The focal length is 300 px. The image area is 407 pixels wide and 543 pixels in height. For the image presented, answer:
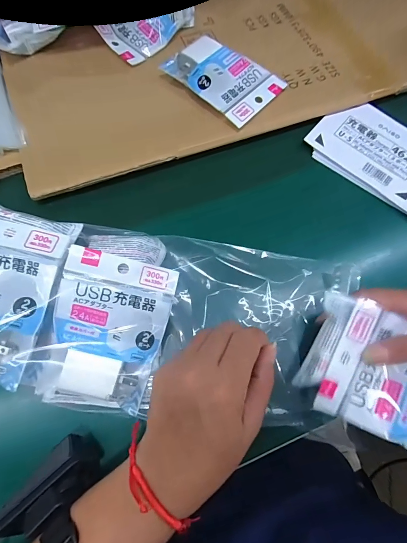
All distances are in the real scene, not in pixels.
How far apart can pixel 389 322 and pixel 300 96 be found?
293 millimetres

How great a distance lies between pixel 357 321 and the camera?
250 mm

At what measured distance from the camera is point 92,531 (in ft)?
0.635

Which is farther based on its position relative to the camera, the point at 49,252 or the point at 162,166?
the point at 162,166

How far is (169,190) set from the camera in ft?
1.169

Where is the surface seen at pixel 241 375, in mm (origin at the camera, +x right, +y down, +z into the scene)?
(24, 65, 189)

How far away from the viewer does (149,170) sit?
0.348 meters

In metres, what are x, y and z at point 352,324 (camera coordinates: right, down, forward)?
(0.123, 0.044, 0.250)

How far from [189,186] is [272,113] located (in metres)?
0.132

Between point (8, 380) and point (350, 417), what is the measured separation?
0.924 ft

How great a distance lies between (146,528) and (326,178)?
38.5 centimetres

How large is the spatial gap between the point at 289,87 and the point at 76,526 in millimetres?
479

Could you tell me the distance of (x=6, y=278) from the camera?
0.250 metres

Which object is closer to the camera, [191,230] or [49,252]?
[49,252]

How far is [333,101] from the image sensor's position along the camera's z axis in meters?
0.387

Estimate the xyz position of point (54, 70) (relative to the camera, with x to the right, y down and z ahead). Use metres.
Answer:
(-0.190, -0.256, 0.386)

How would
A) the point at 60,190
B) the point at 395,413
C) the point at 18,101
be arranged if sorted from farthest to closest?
the point at 18,101 > the point at 60,190 > the point at 395,413

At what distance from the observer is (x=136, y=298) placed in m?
0.269

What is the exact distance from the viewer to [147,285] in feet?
0.893

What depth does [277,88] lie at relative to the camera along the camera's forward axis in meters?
0.372

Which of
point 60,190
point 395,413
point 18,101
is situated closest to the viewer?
point 395,413

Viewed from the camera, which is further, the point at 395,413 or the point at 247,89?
the point at 247,89

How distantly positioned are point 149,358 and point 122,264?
0.087m
